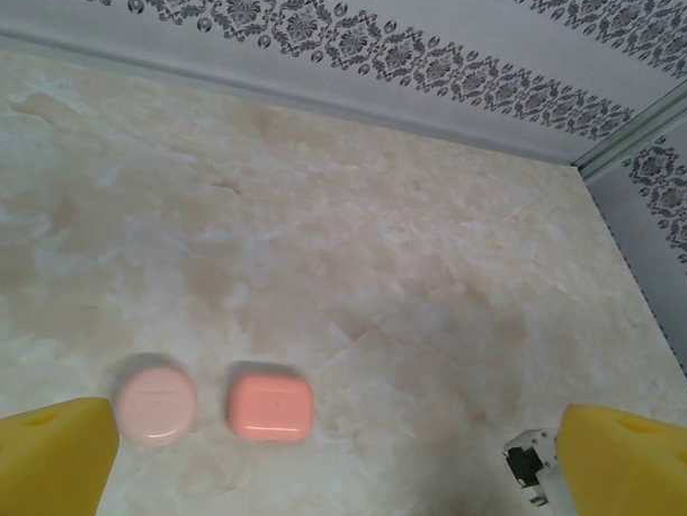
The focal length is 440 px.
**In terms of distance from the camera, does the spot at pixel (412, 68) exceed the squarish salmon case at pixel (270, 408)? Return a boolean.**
true

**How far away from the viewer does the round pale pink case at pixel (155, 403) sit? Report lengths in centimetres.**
Maybe 26.8 centimetres.

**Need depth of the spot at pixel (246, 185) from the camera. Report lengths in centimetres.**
The camera is 40.3 centimetres from the spot at pixel (246, 185).

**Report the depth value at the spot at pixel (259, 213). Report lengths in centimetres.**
Approximately 39.6 centimetres.

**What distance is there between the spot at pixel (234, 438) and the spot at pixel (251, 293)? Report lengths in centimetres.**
Approximately 11.0 centimetres.

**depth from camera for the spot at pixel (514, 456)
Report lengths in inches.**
The spot at pixel (514, 456) sits about 11.4 inches away.

